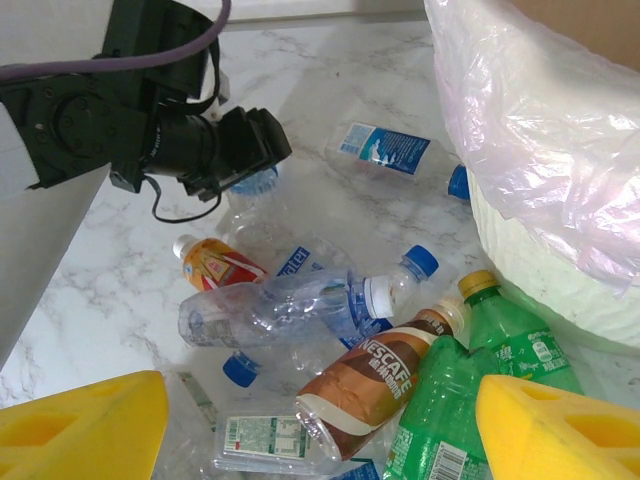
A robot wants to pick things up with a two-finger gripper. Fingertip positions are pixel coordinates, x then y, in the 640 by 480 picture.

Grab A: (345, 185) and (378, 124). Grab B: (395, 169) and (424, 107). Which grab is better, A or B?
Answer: A

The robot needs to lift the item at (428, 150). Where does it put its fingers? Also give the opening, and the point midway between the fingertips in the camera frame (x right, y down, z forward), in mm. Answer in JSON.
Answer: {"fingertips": [[375, 195], [401, 130]], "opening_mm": 83, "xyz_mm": [74, -87, 421]}

